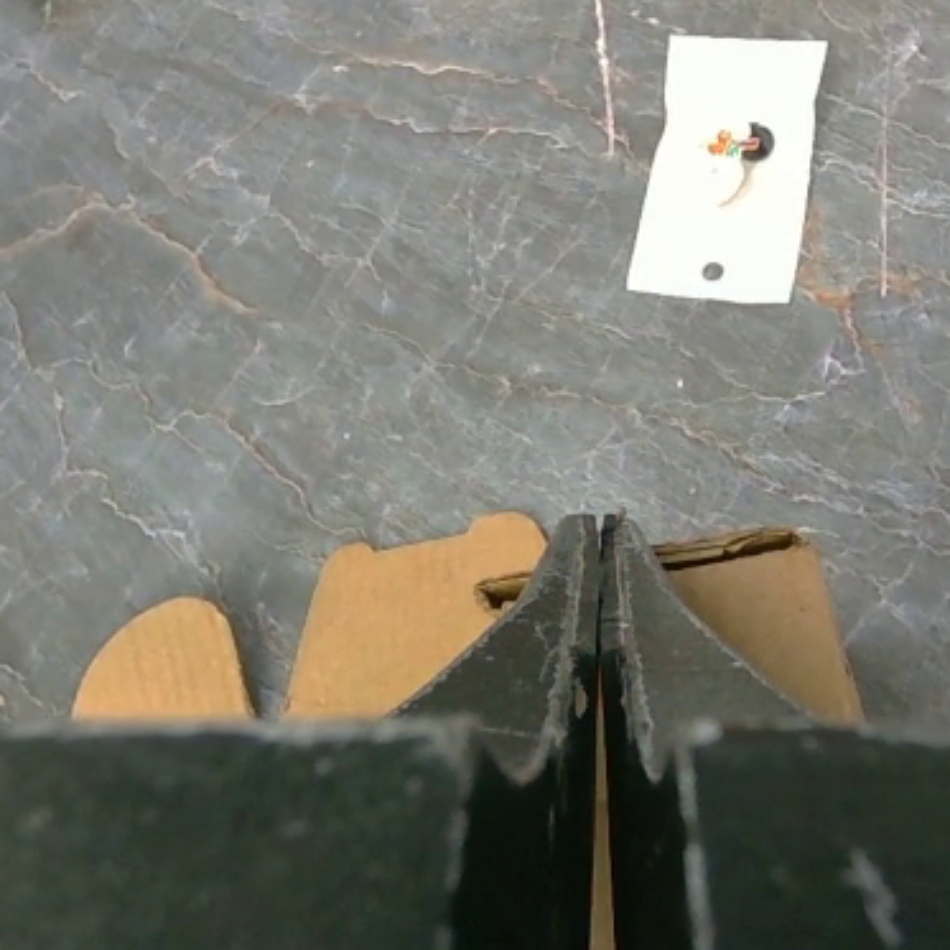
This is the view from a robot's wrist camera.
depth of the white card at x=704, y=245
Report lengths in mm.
272

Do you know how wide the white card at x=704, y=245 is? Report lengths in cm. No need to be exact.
4

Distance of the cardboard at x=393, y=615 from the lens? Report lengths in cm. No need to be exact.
25

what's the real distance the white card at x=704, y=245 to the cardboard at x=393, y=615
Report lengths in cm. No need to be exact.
13

